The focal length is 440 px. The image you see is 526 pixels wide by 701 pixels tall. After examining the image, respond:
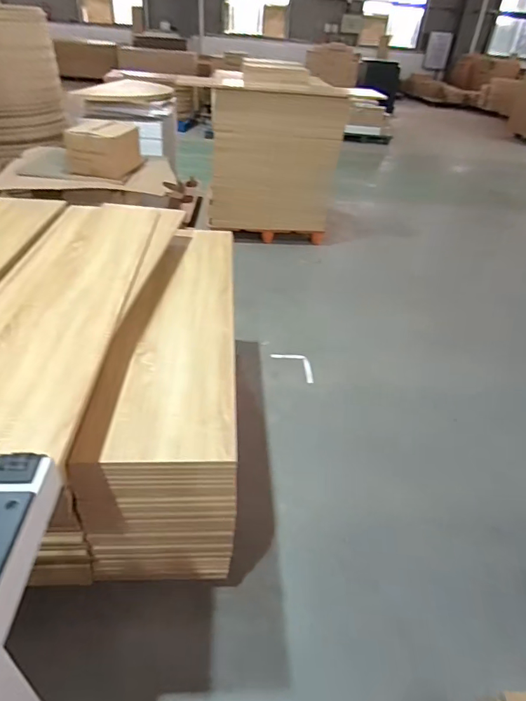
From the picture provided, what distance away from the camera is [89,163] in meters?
2.318

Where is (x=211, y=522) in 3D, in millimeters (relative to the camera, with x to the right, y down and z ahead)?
(-127, 425, 1087)

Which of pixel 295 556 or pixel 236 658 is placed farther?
pixel 295 556

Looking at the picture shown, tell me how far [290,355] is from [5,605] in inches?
71.26

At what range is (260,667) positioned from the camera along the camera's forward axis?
1145 mm

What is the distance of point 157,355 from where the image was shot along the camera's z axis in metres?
1.253

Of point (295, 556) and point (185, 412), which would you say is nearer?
point (185, 412)

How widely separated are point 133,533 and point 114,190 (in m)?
2.001

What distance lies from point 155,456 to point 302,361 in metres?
1.304

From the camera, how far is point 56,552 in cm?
109.0

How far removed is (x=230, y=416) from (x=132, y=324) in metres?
0.503

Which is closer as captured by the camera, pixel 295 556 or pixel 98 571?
pixel 98 571

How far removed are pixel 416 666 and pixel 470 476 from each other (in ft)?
2.562

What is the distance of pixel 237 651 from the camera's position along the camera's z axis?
116.9cm

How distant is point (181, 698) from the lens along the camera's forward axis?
3.646 feet

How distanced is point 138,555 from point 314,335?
1.453m

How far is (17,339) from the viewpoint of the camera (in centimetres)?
106.0

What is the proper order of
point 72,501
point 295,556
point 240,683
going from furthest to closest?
point 295,556
point 240,683
point 72,501

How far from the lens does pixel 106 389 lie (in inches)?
44.40

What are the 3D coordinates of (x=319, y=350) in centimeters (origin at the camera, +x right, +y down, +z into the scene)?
(28.7, 0.2, 223.9)

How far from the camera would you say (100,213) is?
1754 millimetres

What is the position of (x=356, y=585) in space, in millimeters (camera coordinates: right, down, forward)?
(275, 690, 1287)

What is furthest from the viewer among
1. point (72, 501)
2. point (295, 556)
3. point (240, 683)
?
point (295, 556)
